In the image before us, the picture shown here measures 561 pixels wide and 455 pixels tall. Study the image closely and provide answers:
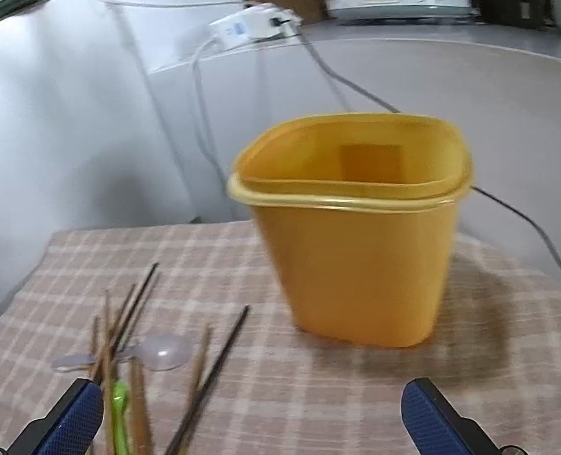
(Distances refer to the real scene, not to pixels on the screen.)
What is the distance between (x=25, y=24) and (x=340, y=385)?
61.2 cm

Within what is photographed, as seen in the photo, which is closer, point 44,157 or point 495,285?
point 495,285

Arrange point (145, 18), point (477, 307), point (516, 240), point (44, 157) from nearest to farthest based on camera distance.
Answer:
point (477, 307) < point (516, 240) < point (44, 157) < point (145, 18)

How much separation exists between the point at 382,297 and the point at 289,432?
107mm

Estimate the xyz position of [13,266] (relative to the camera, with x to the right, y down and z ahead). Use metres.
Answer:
(-0.411, 0.046, 0.437)

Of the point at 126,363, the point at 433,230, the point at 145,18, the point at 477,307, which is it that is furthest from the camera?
the point at 145,18

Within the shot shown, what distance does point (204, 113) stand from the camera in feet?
1.780

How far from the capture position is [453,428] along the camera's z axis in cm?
7.1

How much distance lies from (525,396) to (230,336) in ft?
0.764

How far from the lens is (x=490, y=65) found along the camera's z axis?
267mm

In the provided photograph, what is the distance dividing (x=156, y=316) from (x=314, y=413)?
0.183 meters

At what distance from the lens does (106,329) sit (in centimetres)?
31.5

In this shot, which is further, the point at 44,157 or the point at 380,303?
the point at 44,157

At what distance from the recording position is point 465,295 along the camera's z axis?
0.269m

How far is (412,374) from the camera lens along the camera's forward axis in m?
0.221

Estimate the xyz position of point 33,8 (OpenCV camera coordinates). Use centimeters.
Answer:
(-35.6, -35.5, 36.8)

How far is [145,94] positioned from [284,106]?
0.285 m

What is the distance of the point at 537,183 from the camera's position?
11.55 inches

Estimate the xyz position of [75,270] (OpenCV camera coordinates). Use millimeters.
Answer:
(-273, 51, 416)

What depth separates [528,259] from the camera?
1.087 ft

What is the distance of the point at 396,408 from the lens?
203 millimetres

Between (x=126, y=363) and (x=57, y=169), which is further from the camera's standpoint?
(x=57, y=169)

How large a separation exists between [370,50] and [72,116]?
44.0 cm
